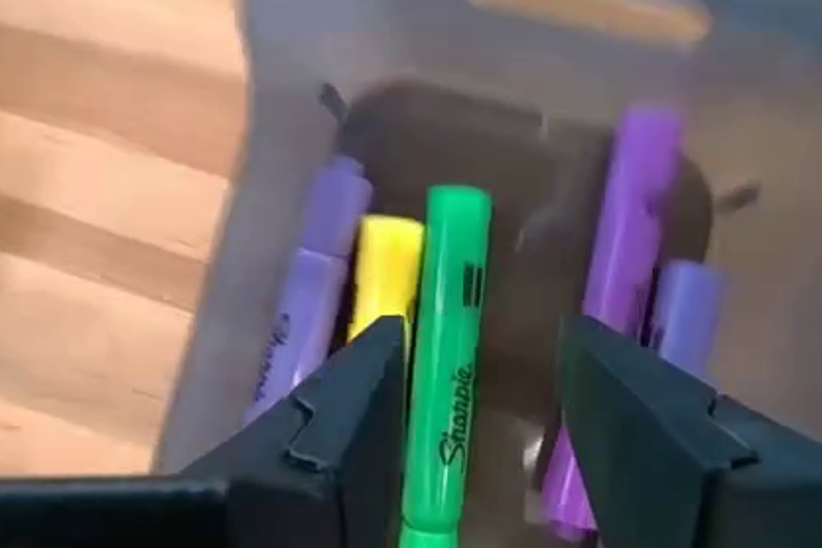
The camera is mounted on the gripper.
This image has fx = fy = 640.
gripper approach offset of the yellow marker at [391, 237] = 70mm.
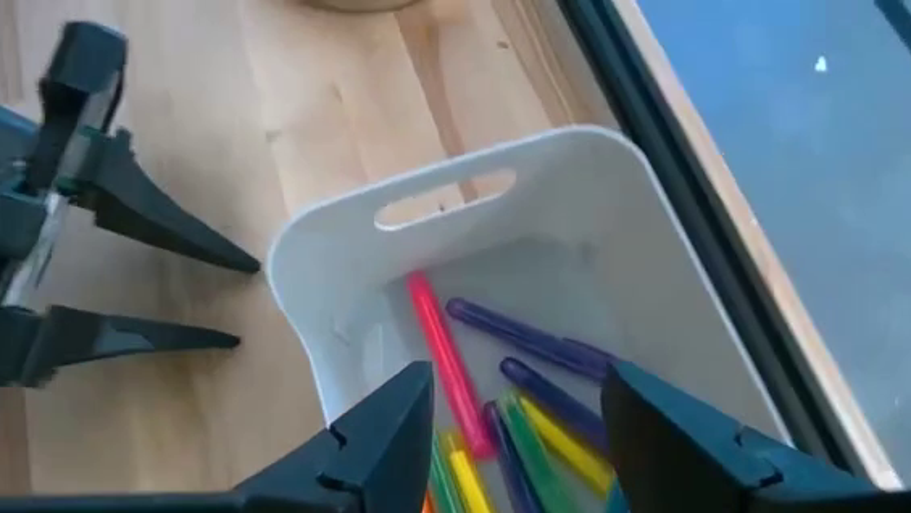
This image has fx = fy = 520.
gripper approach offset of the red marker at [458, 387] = 105mm.
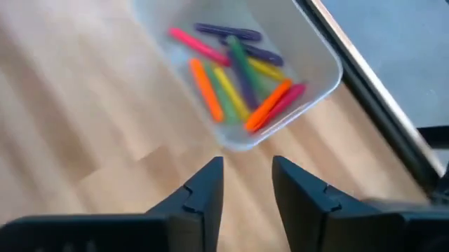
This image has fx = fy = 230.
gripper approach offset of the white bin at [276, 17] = 186mm.
